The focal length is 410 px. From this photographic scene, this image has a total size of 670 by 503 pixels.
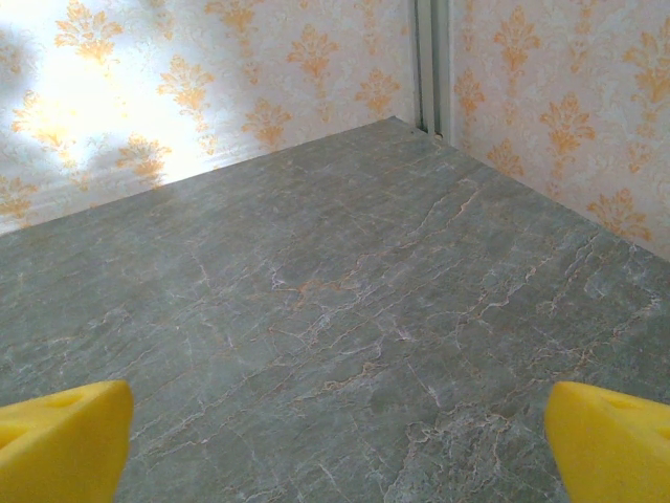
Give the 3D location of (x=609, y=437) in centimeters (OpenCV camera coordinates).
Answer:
(4.9, 3.4, 7.3)

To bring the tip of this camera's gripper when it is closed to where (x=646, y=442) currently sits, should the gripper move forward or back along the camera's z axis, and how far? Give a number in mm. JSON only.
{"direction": "back", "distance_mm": 28}

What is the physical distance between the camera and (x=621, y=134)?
30.6 cm

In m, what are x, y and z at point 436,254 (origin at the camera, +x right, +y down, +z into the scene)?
(0.069, 0.004, 0.291)

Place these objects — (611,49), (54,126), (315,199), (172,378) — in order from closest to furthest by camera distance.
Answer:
(172,378) < (611,49) < (315,199) < (54,126)

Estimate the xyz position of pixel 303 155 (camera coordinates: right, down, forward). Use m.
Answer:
(-0.042, -0.107, 0.475)

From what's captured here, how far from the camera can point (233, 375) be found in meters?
0.23

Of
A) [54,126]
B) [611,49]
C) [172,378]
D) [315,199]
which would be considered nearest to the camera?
[172,378]

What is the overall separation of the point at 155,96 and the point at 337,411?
0.38m

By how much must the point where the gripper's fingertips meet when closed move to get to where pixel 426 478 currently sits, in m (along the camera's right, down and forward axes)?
(0.036, 0.062, 0.078)

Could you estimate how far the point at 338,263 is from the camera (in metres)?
0.30

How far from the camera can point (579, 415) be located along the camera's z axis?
0.267ft

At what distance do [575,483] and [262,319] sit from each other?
206mm

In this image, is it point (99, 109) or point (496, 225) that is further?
point (99, 109)

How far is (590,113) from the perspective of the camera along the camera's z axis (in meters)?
0.33

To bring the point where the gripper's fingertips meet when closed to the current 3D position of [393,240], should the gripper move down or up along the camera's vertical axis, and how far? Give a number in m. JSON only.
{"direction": "up", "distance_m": 0.041}

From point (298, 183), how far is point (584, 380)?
0.30m

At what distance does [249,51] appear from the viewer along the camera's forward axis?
43.7 cm

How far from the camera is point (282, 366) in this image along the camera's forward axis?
0.23 m

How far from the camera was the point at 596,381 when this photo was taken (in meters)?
0.19

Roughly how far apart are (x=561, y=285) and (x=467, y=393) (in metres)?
0.10

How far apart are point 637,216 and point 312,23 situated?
14.35 inches

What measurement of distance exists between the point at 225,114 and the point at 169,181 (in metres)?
0.10

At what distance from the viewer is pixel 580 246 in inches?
10.74

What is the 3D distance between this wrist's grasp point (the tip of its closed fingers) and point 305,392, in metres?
0.13

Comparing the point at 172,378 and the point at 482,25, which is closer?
the point at 172,378

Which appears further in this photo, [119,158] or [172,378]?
[119,158]
